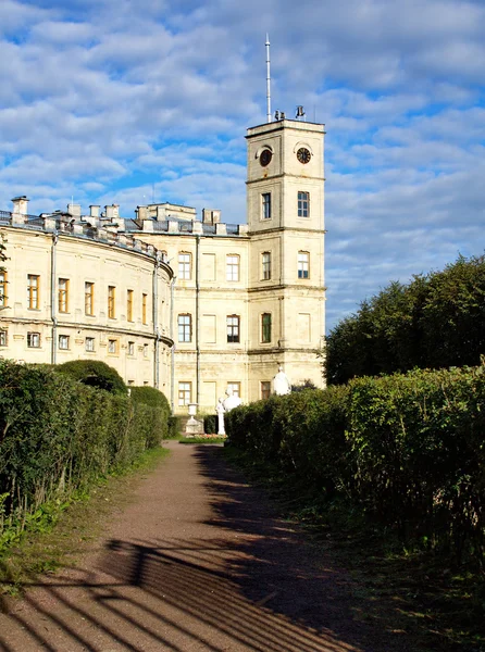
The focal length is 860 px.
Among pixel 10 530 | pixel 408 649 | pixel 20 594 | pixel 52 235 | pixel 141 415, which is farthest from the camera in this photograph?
pixel 52 235

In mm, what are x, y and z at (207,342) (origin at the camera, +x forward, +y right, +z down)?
(75188, -3076, 1467)

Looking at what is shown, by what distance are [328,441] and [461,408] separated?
552cm

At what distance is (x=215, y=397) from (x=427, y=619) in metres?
68.4

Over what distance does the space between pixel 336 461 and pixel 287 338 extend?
59986 mm

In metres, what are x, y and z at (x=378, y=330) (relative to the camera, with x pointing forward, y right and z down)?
(38.94, 6.15, 0.22)

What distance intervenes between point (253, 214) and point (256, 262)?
4.18m

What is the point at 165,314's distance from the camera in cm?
6906

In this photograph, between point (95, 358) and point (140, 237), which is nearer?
point (95, 358)

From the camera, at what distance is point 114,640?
571 centimetres

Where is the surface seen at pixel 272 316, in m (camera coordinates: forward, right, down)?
(73.62, 2.55, -0.79)

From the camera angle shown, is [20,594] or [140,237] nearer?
[20,594]

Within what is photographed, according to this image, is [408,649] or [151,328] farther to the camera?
[151,328]

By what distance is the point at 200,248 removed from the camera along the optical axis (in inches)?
2970

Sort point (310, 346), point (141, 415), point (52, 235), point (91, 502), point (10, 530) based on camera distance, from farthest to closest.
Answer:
point (310, 346), point (52, 235), point (141, 415), point (91, 502), point (10, 530)

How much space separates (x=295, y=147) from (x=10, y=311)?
3090cm

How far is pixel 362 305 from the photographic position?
42.2m

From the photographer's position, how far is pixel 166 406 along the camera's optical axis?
56.8 meters

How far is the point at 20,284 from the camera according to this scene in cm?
5262

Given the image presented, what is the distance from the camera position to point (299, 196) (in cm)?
7319

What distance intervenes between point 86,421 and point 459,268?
21713 mm

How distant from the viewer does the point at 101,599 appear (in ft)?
22.3

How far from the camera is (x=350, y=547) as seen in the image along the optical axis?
9.16 m
